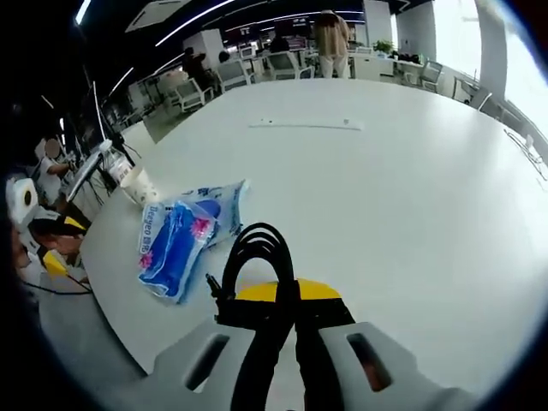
Give me the depth of the surface at column 180, row 316.
A) 81 millimeters B) 40 millimeters C) 20 millimeters D) 163 millimeters
Answer: D
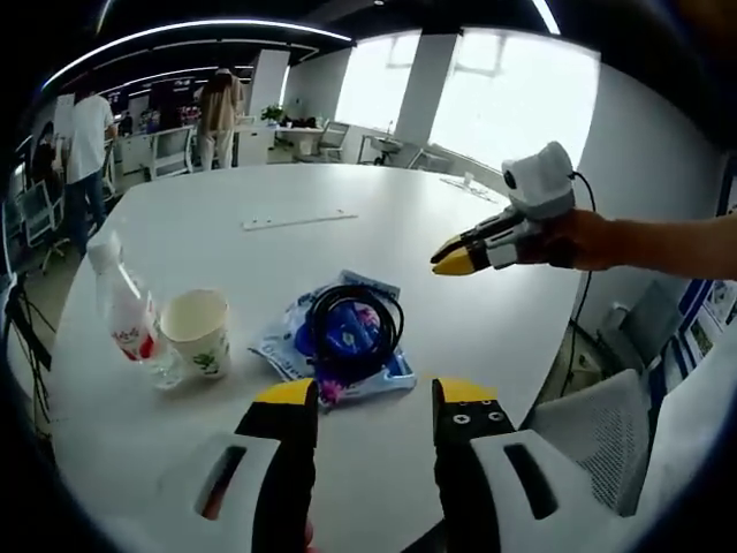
Give me the depth of the surface at column 232, row 326.
A) 266 millimeters B) 157 millimeters C) 93 millimeters
Answer: A
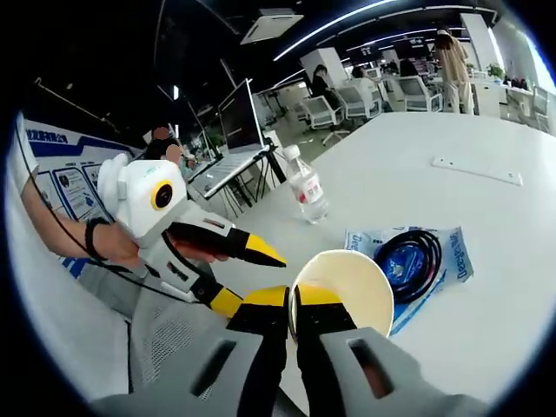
Give me the depth of the surface at column 281, row 239.
A) 896 millimeters B) 411 millimeters
Answer: B
